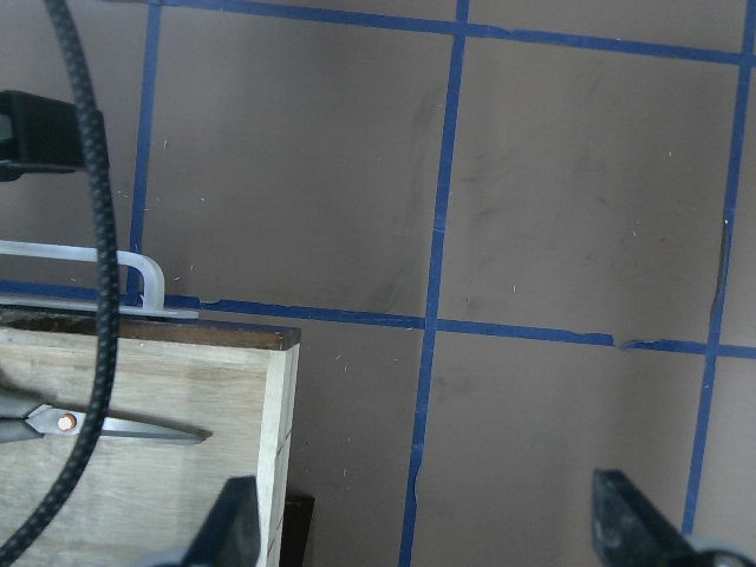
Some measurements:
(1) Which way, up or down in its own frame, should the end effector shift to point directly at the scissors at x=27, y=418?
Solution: Down.
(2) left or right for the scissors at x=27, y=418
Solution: Left.
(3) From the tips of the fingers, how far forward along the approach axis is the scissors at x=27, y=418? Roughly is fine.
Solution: 16 cm.
